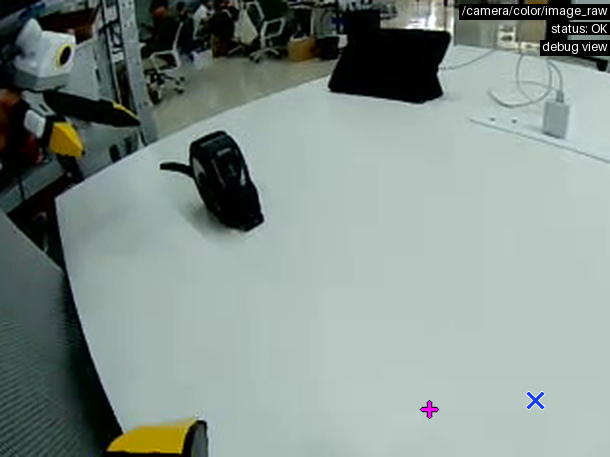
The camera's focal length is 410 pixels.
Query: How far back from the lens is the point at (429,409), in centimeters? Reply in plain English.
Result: Its depth is about 21.8 cm.
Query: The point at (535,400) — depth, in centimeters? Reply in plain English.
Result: About 20.1 cm.
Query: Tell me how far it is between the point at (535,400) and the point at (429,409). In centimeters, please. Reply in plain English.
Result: Roughly 6.5 cm in a straight line.
